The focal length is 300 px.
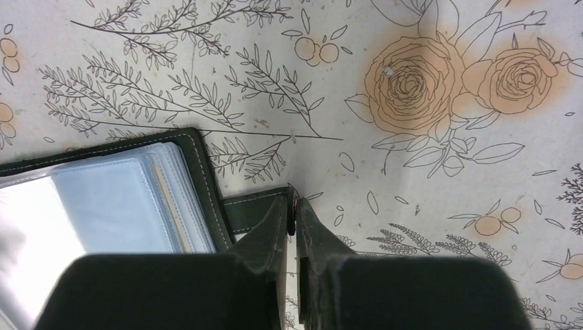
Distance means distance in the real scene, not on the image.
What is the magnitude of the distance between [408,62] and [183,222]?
0.131 m

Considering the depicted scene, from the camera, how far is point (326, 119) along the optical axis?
137mm

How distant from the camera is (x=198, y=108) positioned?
0.472 ft

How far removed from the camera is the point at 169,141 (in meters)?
0.146

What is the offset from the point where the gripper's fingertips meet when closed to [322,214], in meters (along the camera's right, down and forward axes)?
(0.015, 0.006, 0.004)

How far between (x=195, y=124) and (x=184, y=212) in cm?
4.6

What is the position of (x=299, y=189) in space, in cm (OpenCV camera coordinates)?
(0.2, 1.1, 15.0)

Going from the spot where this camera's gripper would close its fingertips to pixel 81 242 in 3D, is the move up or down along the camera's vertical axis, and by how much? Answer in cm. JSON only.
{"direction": "down", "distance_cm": 2.4}

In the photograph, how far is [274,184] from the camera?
0.151 m

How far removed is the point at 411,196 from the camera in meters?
0.143

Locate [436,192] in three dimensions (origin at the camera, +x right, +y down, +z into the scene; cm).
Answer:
(6.7, 1.2, 14.0)

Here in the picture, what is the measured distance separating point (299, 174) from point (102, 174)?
9.9cm

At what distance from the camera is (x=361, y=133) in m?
0.136

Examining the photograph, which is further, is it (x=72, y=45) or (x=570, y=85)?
(x=72, y=45)

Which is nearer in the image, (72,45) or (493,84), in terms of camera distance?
(493,84)

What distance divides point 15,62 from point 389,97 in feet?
0.612

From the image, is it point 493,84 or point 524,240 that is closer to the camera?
point 493,84

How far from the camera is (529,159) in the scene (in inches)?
5.08

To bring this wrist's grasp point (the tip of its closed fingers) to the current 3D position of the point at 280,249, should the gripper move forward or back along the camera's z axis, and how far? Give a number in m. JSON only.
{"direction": "back", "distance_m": 0.056}

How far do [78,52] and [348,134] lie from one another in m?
0.137

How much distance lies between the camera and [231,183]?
0.155 m

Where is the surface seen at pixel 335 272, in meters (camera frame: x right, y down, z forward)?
(0.005, 0.014, 0.039)

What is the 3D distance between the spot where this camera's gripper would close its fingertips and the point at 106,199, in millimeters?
97

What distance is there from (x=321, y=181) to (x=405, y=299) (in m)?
0.117

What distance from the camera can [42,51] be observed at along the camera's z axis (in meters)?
0.146
